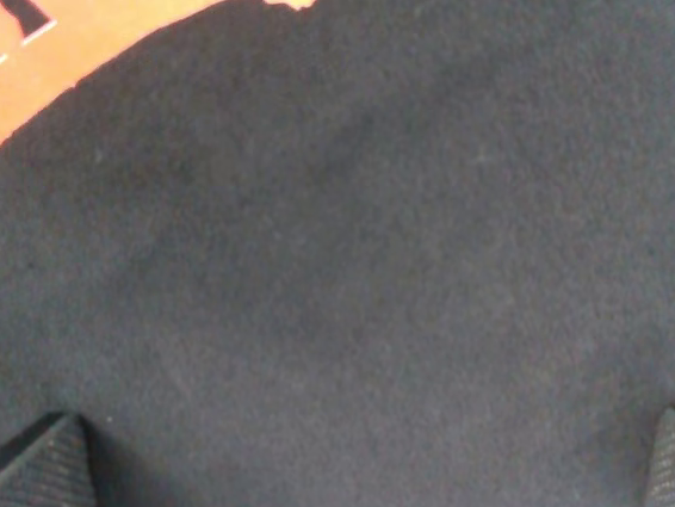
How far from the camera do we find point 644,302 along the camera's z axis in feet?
0.321

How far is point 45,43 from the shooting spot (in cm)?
8.8

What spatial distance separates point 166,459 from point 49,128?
0.171 feet

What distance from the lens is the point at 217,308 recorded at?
101 millimetres

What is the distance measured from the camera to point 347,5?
0.280ft

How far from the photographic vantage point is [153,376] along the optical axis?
0.348ft

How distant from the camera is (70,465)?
0.105 meters

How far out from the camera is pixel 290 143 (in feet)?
0.302

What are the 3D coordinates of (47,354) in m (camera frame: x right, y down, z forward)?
(-0.042, 0.015, 0.105)

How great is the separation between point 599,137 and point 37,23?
70mm

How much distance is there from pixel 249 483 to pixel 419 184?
54mm

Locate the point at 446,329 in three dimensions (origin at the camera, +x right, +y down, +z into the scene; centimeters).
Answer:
(1.5, 1.1, 10.1)

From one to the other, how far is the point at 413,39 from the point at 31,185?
2.08 inches

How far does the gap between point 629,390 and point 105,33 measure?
0.085 metres

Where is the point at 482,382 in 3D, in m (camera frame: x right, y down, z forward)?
(0.021, 0.019, 0.104)

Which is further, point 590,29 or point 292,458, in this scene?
point 292,458

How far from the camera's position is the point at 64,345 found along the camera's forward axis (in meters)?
0.105

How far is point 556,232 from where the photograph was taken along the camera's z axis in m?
0.095

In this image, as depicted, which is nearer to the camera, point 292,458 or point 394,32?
point 394,32

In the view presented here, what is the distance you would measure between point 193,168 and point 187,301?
1.9 centimetres
